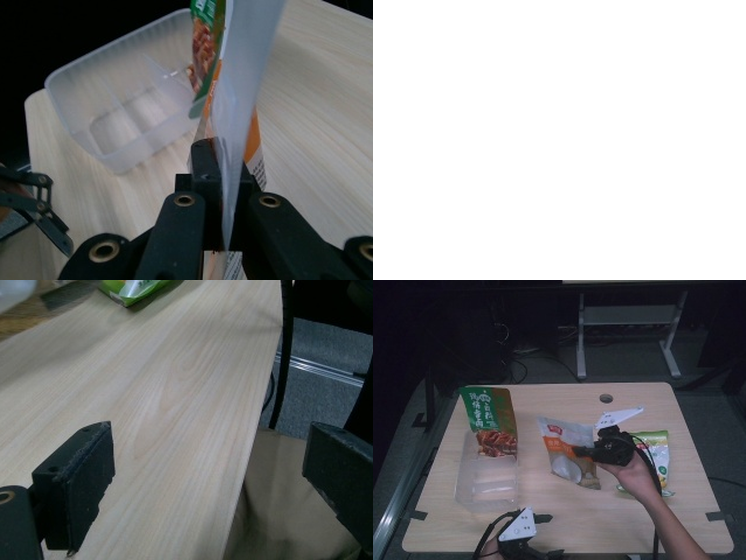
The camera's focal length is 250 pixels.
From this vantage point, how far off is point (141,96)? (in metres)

Depth: 0.417 metres.

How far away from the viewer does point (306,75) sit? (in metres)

Its depth is about 0.383 metres.

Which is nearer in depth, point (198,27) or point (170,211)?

Point (170,211) sits closer.

